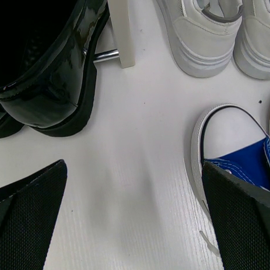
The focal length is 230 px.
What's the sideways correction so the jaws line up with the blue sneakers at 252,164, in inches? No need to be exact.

right: 5 in

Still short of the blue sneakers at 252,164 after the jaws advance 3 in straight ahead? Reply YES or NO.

NO

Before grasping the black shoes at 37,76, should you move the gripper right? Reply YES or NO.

NO

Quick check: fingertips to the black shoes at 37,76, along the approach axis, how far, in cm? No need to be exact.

6 cm

